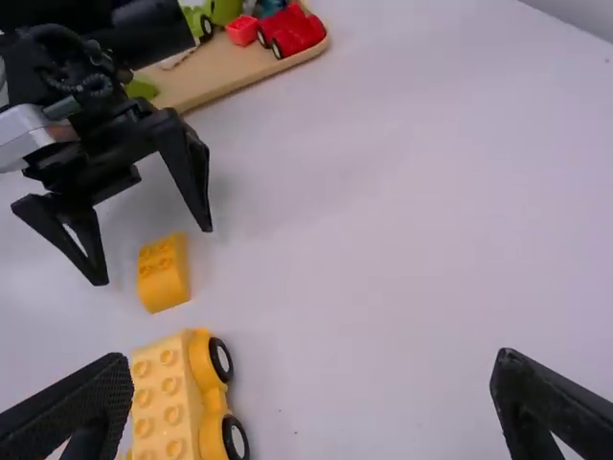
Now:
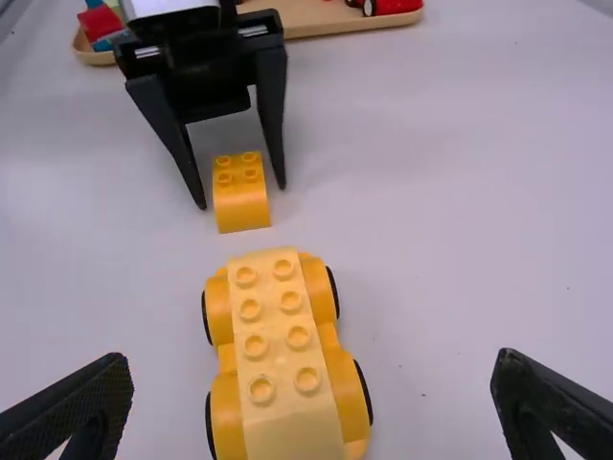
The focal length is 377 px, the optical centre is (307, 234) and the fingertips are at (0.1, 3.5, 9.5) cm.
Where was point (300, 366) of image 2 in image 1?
[171, 439]
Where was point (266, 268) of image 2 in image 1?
[156, 359]
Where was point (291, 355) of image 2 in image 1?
[167, 430]
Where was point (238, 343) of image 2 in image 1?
[133, 426]
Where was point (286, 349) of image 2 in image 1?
[164, 426]
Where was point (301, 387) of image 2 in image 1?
[170, 455]
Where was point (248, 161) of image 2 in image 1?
[163, 249]
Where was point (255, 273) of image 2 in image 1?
[146, 365]
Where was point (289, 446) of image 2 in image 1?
out of view
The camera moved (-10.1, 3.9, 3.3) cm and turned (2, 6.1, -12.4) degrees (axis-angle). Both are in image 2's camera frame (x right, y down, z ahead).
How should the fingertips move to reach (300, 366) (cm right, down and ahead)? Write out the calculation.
Same point in image 1: (171, 439)
Lens distortion: small
Without the rotation = (171, 439) rotated by (-2, -6.1, 12.4) degrees = (74, 426)
Parallax in x = 74 - 300 = -226 px
Pixels from centre = 74 - 307 = -233 px
Depth = (focal length * move right - pixels from centre * move ahead) / parallax = (377 * (-10.1) - (-233) * 3.3) / (-226) = (-3807.7 - (-768.9)) / (-226) = -3038.8 / (-226) = 13.4 cm
Right of the camera = (x - centre x) * depth / focal length = (300 - 307) * 13.4 / 377 = -0.2 cm
Down from the camera = (y - centre y) * depth / focal length = (366 - 234) * 13.4 / 377 = 4.7 cm
From the fingertips = (right, down, depth) - fingertips = (-0.2, 4.7, 13.4) - (0.1, 3.5, 9.5) = (-0.3, 1.2, 3.9) cm
Is that point where the fingertips would close? no
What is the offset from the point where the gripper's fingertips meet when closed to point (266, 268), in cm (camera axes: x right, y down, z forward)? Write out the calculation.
Same point in image 1: (156, 359)
Lens distortion: small
Without the rotation = (156, 359) rotated by (-2, -6.1, 12.4) degrees = (78, 339)
Parallax in x = 78 - 266 = -188 px
Pixels from centre = 78 - 307 = -229 px
Depth = (focal length * move right - pixels from centre * move ahead) / parallax = (377 * (-10.1) - (-229) * 3.3) / (-188) = (-3807.7 - (-755.7)) / (-188) = -3052 / (-188) = 16.2 cm
Right of the camera = (x - centre x) * depth / focal length = (266 - 307) * 16.2 / 377 = -1.8 cm
Down from the camera = (y - centre y) * depth / focal length = (268 - 234) * 16.2 / 377 = 1.5 cm
From the fingertips = (right, down, depth) - fingertips = (-1.8, 1.5, 16.2) - (0.1, 3.5, 9.5) = (-1.9, -2.0, 6.7) cm
Is that point where the fingertips would close? no
